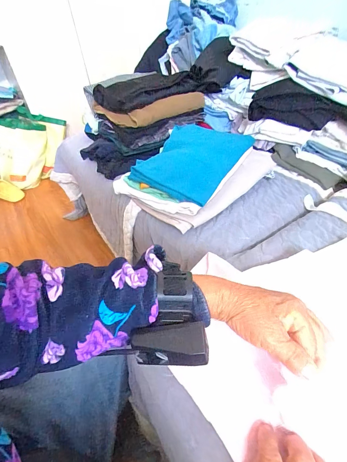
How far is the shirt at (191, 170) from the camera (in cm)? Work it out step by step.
Endpoints: (128, 177), (254, 139)
Physical size: about 30.0 cm
Size in pixels = sqrt((254 - 128)^2 + (177 - 139)^2) = 132 px
Focal length: about 270 px
Depth = focal length * physical size / size in pixels = 270 * 30.0 / 132 = 61.4 cm
